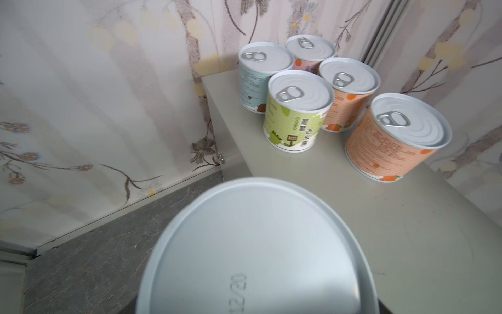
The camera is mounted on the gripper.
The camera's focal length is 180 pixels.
Of the pink can at x=311, y=49 and the green can at x=300, y=98, nearest the camera position is the green can.
